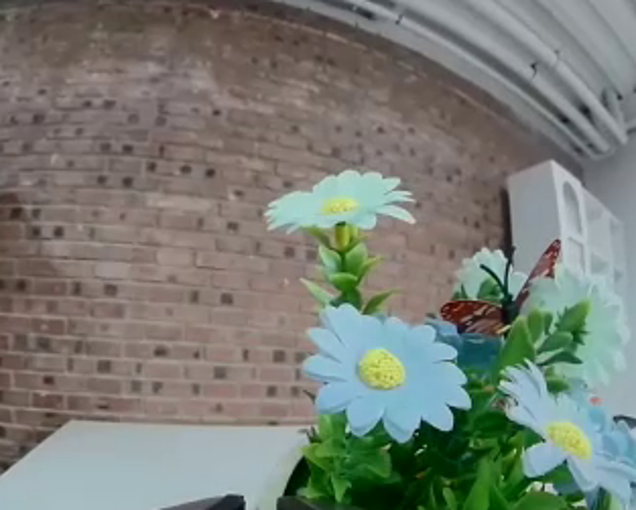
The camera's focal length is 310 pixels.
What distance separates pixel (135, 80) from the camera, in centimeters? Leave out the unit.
96.7
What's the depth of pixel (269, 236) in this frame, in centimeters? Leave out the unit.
103.1
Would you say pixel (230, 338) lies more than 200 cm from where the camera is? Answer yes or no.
no
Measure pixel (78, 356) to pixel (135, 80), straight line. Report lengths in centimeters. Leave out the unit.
97.0
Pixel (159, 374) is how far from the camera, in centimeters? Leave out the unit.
78.8
